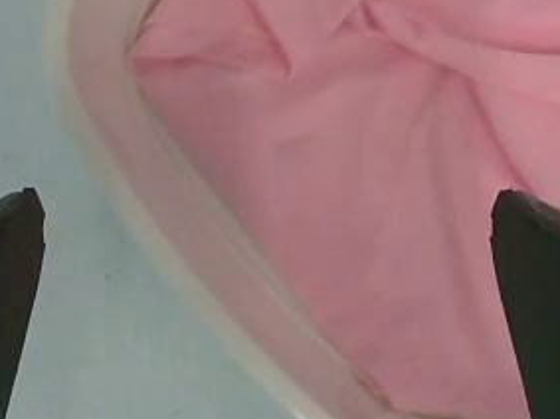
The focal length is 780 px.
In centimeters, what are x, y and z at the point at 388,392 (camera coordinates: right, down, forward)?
(4.5, 7.5, 33.1)

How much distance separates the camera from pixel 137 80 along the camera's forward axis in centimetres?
32.5

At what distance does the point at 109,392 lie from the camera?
32.5 centimetres

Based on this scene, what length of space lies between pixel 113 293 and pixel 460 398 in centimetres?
15.0

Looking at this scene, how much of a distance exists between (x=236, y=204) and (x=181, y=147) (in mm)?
34

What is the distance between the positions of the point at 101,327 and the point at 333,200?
109 mm

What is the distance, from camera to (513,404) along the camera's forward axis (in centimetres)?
33.4

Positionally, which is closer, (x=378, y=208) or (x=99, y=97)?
(x=99, y=97)

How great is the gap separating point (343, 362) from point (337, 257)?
43 millimetres

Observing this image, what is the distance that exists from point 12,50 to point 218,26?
3.47 inches

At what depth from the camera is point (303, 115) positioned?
330mm

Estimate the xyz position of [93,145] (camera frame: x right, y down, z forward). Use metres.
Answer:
(-0.060, -0.021, 0.249)

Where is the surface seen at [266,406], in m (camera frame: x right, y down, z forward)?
(-0.006, 0.080, 0.329)

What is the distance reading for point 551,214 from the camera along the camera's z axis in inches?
5.07

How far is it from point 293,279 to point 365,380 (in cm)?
5.1

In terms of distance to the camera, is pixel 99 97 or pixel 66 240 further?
pixel 66 240

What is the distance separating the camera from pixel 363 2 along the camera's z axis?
33.1 cm

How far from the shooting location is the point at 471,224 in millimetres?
334

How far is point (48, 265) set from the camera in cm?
32.3

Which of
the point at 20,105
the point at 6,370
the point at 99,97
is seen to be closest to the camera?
the point at 6,370

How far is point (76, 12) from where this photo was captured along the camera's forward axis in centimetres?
25.2

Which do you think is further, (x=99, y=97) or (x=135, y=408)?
(x=135, y=408)

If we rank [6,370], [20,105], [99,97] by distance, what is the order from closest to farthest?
[6,370], [99,97], [20,105]
